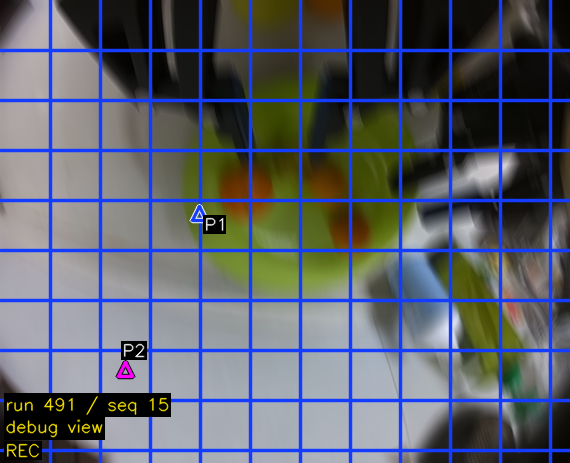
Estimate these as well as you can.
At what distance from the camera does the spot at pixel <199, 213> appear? Around 7.3 in
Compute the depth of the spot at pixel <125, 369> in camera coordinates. Around 5.1 in
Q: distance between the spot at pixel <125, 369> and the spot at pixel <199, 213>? Around 6.8 in
